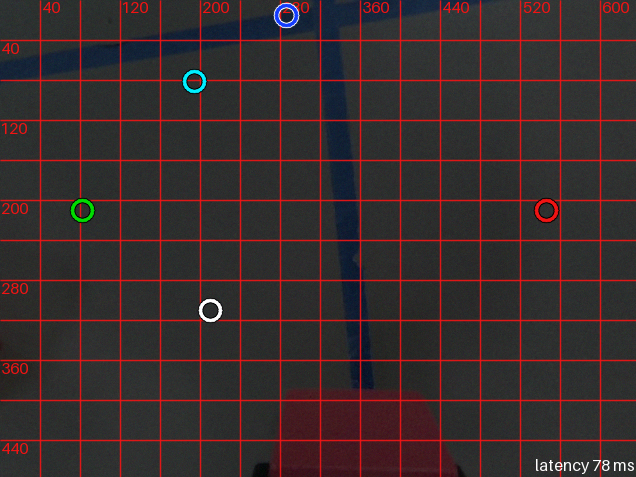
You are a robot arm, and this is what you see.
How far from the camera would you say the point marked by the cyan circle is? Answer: The camera sees the point marked by the cyan circle at a depth of 20.3cm.
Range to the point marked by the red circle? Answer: The distance from the camera to the point marked by the red circle is 18.7cm.
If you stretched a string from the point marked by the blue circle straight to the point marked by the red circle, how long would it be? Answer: Between the point marked by the blue circle and the point marked by the red circle, the distance is 13.6cm.
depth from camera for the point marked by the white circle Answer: The point marked by the white circle is at a depth of 20.5cm.
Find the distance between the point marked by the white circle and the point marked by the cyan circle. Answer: The distance from the point marked by the white circle to the point marked by the cyan circle is 10.2cm.
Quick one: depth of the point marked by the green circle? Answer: From the viewpoint of this photo, the point marked by the green circle is 21.1cm away.
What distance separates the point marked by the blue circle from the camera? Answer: In camera coordinates, the point marked by the blue circle has a depth of 19.7cm.
